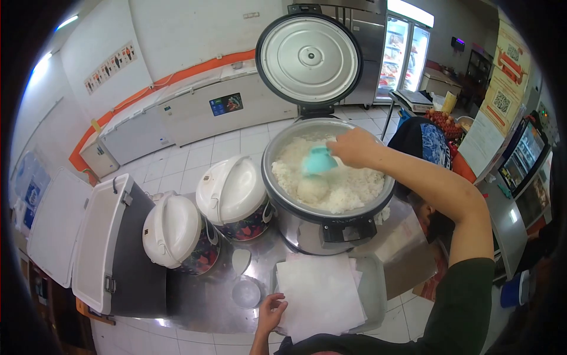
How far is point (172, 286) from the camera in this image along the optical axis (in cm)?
56.5

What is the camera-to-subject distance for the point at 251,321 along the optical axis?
1.610 feet

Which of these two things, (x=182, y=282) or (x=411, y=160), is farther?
(x=182, y=282)

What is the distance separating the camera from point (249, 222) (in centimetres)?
55.6

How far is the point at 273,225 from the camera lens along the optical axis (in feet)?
2.273

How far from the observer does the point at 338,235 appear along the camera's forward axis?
0.355 m

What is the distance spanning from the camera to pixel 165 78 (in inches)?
84.45

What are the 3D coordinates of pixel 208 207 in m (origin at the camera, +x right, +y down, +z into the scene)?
(-0.233, 0.061, 0.501)

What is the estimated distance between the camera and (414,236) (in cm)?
131.2

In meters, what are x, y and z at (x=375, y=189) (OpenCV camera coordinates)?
(0.210, 0.007, 0.398)

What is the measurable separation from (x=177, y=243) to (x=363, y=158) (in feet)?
1.750

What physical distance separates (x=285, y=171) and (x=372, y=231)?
0.837 feet

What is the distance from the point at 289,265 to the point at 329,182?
0.316m

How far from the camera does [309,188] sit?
0.450m

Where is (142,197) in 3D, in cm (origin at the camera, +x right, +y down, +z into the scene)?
(-50.9, 3.7, 49.1)

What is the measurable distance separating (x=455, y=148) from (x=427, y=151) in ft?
1.384

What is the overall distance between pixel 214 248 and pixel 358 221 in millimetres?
489

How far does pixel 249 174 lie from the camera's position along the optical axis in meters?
0.571

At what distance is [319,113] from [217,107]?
195.8 centimetres
